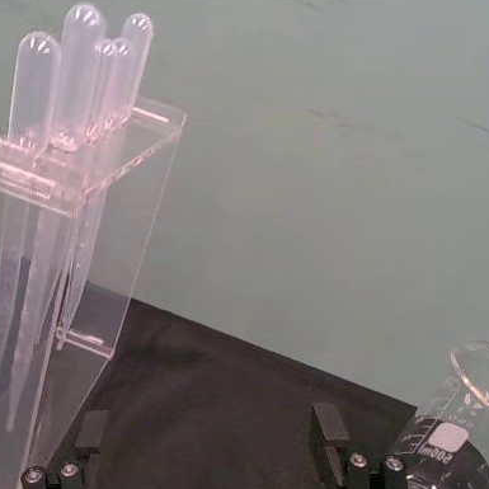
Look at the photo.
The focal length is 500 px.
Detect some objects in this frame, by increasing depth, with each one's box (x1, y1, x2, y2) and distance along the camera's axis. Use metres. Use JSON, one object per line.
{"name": "plastic transfer pipette", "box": [6, 4, 107, 431], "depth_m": 0.173}
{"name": "plastic transfer pipette", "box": [39, 38, 131, 335], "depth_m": 0.201}
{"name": "plastic transfer pipette", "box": [60, 14, 154, 344], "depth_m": 0.225}

